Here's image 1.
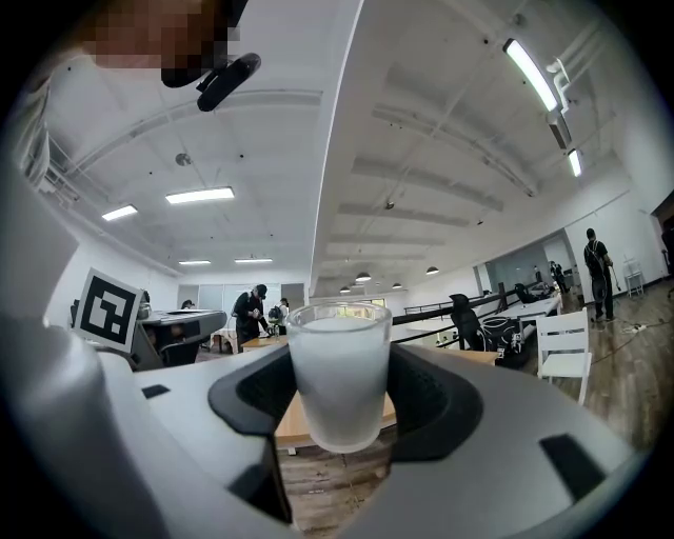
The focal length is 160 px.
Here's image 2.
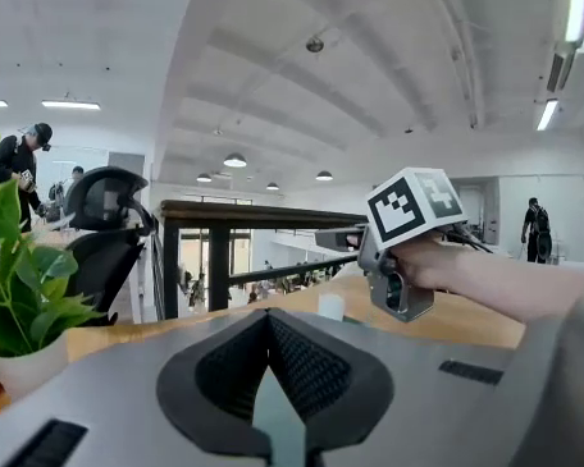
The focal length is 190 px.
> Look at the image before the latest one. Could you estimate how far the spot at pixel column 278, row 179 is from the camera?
9.3 ft.
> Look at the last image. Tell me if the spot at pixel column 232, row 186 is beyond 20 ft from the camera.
Yes.
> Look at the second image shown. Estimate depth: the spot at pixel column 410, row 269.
0.8 ft.
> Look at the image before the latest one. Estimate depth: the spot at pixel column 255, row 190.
9.9 ft.
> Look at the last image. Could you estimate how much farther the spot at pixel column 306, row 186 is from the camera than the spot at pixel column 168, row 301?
25.0 ft.
